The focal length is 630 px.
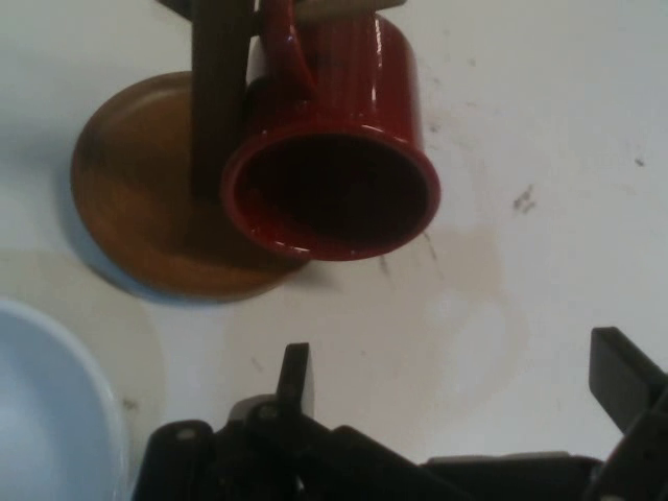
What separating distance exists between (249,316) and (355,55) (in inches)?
5.94

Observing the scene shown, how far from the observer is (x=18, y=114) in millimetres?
372

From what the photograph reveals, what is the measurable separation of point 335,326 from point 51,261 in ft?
0.511

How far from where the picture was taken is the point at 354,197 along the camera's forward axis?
1.135ft

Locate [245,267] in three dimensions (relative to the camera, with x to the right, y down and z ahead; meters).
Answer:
(-0.048, 0.010, 0.344)

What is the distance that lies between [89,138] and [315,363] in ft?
0.576

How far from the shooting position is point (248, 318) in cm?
34.6

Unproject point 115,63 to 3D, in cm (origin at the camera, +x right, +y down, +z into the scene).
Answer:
(-13.9, -11.8, 40.4)

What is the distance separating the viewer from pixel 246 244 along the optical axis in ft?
1.148

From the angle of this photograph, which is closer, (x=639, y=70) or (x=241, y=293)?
(x=241, y=293)

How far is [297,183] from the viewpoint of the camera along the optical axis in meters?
0.348

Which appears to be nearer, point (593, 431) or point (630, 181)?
point (593, 431)

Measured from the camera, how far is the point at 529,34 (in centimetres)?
49.6

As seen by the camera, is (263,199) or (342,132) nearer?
(342,132)

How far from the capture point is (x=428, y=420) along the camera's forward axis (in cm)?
34.1

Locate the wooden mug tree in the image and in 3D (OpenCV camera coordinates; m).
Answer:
[219, 116], at (-0.053, -0.062, 0.294)

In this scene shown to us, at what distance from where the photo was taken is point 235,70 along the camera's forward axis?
0.880 ft
